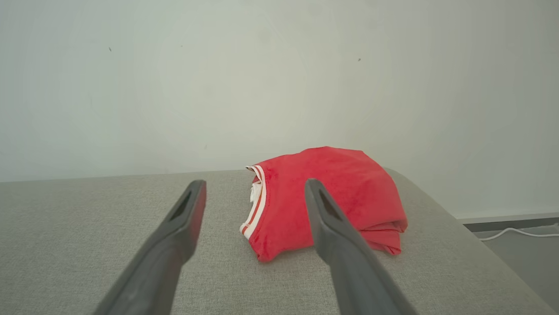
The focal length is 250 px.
Camera-to-surface at (419, 155) range? Write numbers in words.
Twenty-eight inches.
Quick one: depth of the surface at (366, 138)? Write numbers in words.
Twenty-seven inches.
Is the camera more than 40 inches away from the surface at (424, 26)?
No.
Which is closer to the camera if you compare the surface at (346, 197) and the surface at (535, 225)?
The surface at (346, 197).
